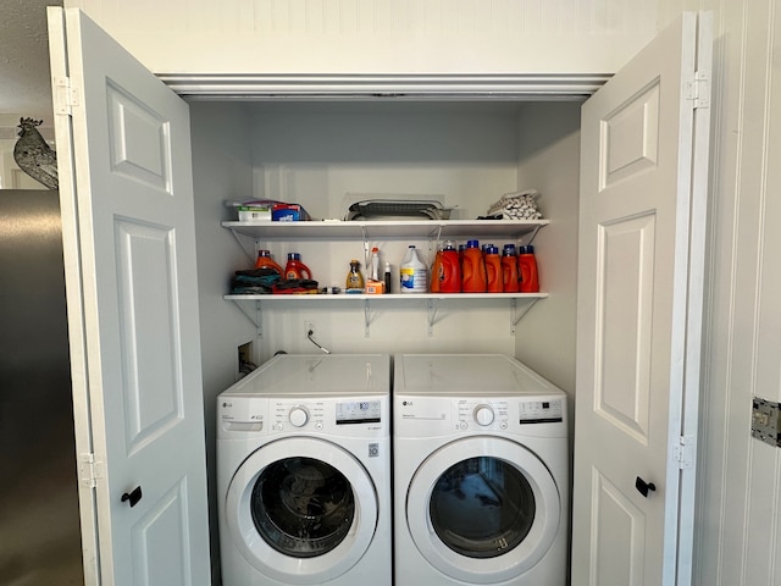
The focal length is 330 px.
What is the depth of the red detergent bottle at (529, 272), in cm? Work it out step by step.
Edge pixels: (527, 245), (529, 293)
Real span ≈ 27.8 cm
Span in the image = √((529 - 527)² + (293 - 245)²) = 48 px
Distance from the camera = focal length × real span / span in the image = 330 × 27.8 / 48 = 191.1 cm
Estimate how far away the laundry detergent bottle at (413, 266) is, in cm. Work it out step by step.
Edge pixels: (413, 245), (413, 292)
Real span ≈ 27.9 cm
Span in the image = 292 - 245 = 47 px
Distance from the camera = focal length × real span / span in the image = 330 × 27.9 / 47 = 195.9 cm
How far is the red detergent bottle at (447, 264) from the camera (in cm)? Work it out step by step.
Edge pixels: (447, 242), (447, 293)
Real span ≈ 29.6 cm
Span in the image = 293 - 242 = 51 px
Distance from the camera = focal length × real span / span in the image = 330 × 29.6 / 51 = 191.5 cm
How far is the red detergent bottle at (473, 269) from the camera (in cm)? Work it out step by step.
Edge pixels: (472, 239), (474, 293)
Real span ≈ 30.6 cm
Span in the image = √((474 - 472)² + (293 - 239)²) = 54 px
Distance from the camera = focal length × real span / span in the image = 330 × 30.6 / 54 = 187.0 cm
